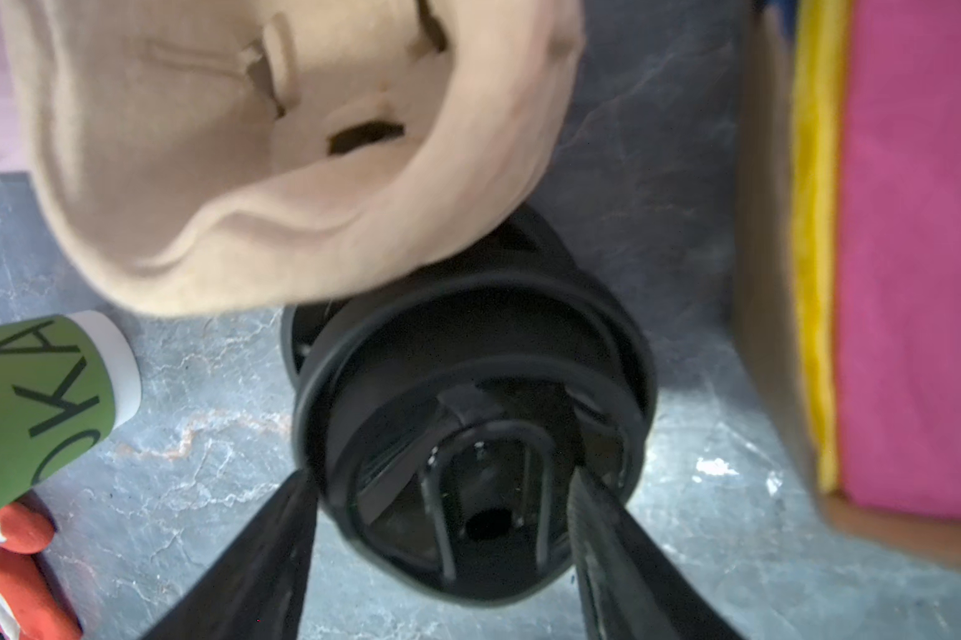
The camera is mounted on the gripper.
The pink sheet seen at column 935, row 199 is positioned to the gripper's right.
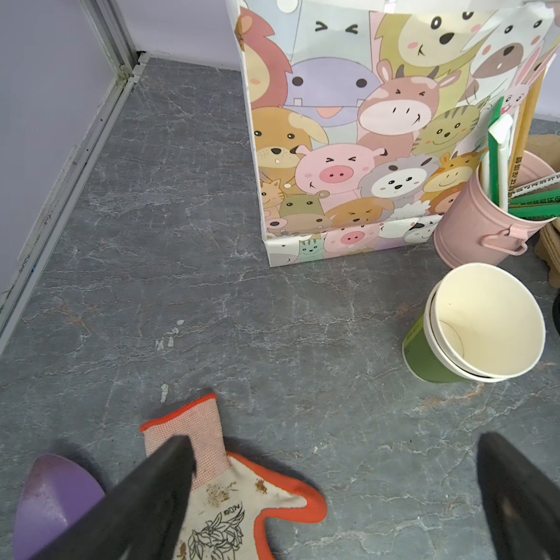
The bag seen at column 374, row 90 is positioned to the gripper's right.
